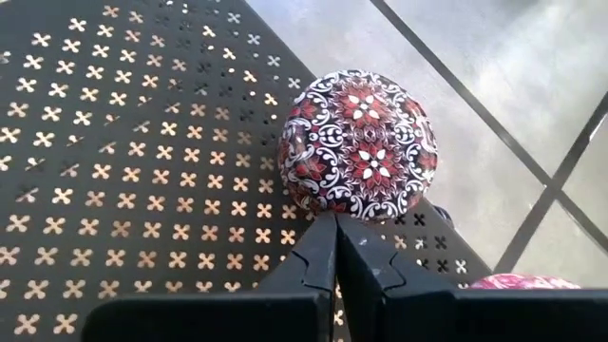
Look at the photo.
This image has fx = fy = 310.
**Question:** How far from the camera would you say the surface at [40, 239] is?
**Answer:** 110 millimetres.

**Question:** How much is the distance from the surface at [308, 58] to the surface at [40, 239]?
**Answer:** 1408 millimetres.

**Question:** depth from camera for the surface at [559, 117]
**Answer:** 1753 millimetres.

**Question:** The surface at [308, 58] or the surface at [589, 61]: which one is nearer the camera?
**Answer:** The surface at [308, 58].

**Question:** More than 200 millimetres between the camera and the surface at [332, 75]?
**Answer:** Nope.

**Question:** From where this photo was taken, how far away is the surface at [96, 217]?
**Answer:** 116 millimetres.

**Question:** How distant is the surface at [559, 117] from the surface at [332, 75]?
**Answer:** 2180 millimetres.

**Question:** Tell me how far into the scene the surface at [319, 136] sits, measured from the camera.
**Answer:** 110 millimetres.

